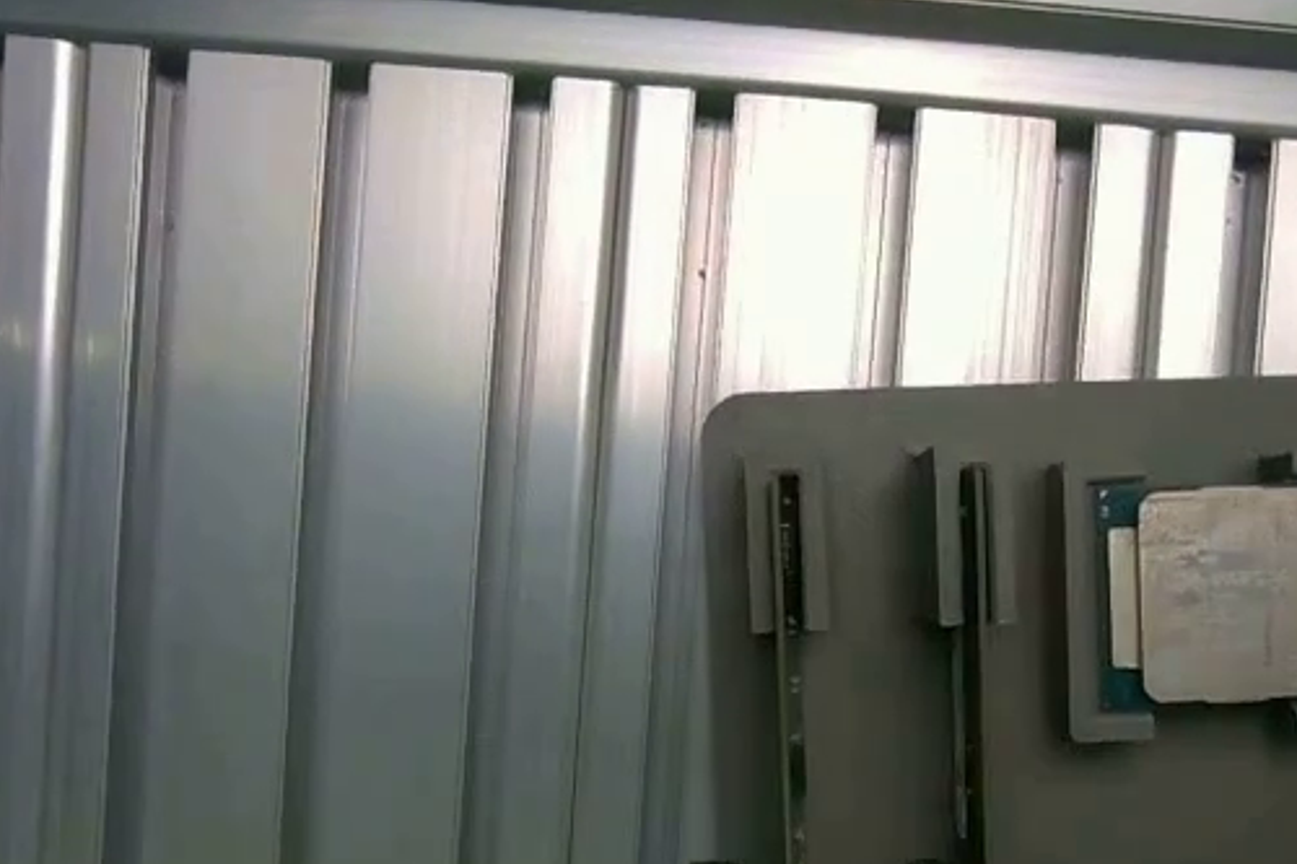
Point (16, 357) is 0 mm above the table.
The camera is 224 mm above the table.
